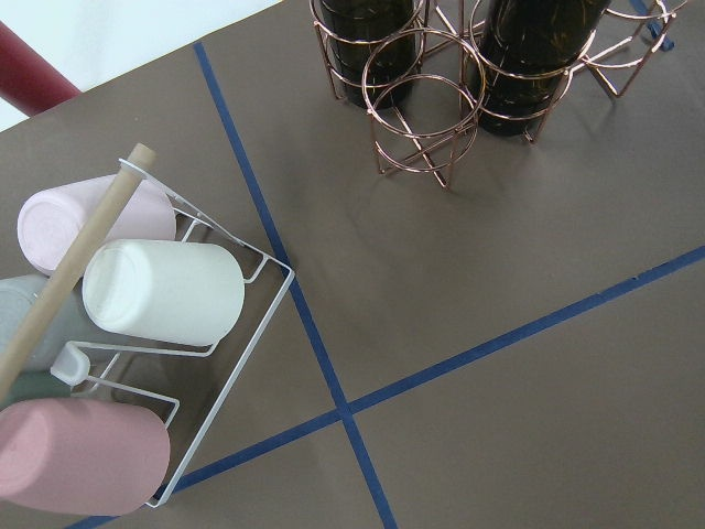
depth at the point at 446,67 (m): 0.489
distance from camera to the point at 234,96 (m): 0.510
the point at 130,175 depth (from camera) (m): 0.306
